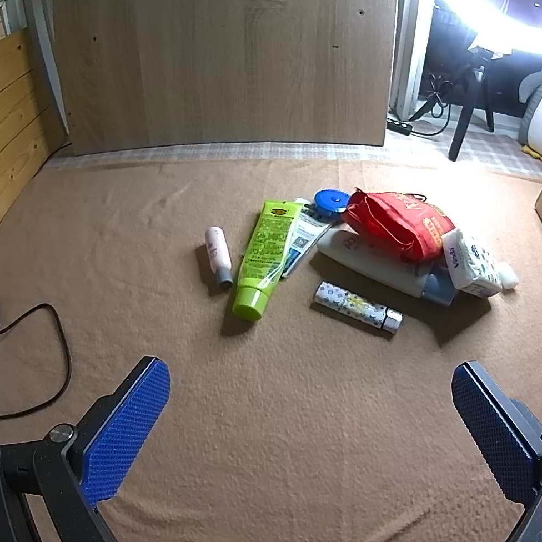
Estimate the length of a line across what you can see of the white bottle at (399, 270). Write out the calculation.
Physical span ≈ 14.2 cm
Endpoints: (319, 240), (455, 291)
Span in the image = √((455 − 319)² + (291 − 240)²) = 145 px
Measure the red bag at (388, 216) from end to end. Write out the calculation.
Physical span ≈ 9.8 cm
Endpoints: (350, 197), (441, 243)
Span in the image = √((441 − 350)² + (243 − 197)²) = 102 px
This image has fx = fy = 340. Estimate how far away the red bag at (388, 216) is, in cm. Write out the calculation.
Distance from the camera = focal length × physical span ÷ span in the image = 340 × 9.8 ÷ 102 = 32.7 cm
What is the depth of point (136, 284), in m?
0.32
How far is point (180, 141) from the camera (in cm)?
50.2
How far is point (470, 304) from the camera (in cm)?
31.7
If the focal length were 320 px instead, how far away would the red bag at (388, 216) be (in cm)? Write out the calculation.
Distance from the camera = focal length × physical span ÷ span in the image = 320 × 9.8 ÷ 102 = 30.7 cm
